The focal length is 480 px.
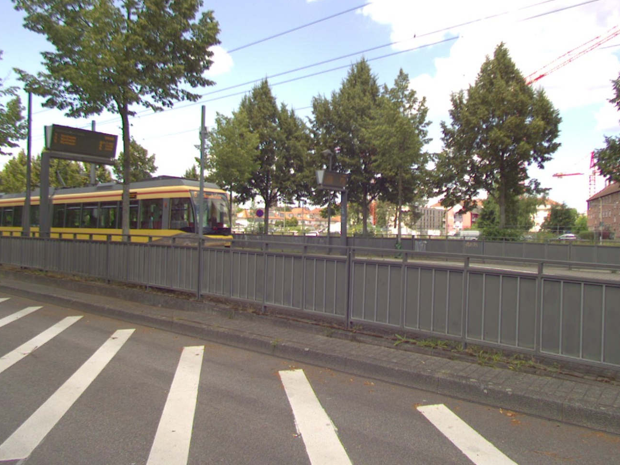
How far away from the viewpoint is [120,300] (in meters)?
8.55

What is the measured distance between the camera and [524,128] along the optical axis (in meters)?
26.1

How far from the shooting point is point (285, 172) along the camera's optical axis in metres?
37.2

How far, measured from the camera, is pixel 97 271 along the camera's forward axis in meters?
9.55

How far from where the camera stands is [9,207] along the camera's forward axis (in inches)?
1196

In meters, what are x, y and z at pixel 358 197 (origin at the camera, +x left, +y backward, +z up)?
(-3.71, -36.55, 2.60)

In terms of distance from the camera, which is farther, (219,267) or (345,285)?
(219,267)

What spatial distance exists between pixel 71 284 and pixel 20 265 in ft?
10.1

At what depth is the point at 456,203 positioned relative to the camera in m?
29.2

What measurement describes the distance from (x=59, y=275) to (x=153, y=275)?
404 cm

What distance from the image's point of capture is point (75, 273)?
33.1 feet

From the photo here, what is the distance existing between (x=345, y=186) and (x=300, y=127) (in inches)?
802

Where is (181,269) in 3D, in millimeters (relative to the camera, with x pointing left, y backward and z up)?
(2052, -7773, -571)

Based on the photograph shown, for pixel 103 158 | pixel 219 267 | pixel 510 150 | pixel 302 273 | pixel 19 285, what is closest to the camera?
pixel 302 273

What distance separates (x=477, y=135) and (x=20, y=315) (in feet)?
79.4

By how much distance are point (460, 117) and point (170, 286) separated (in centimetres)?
2211

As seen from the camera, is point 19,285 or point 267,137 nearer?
point 19,285

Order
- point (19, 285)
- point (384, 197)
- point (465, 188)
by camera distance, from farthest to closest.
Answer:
point (384, 197), point (465, 188), point (19, 285)

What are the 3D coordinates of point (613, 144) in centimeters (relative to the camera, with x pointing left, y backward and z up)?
(-1549, -2390, 437)

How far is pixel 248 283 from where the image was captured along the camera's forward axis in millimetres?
6746

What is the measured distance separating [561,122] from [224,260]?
84.8ft

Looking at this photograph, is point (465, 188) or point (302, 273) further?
point (465, 188)

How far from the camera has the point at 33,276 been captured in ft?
36.6
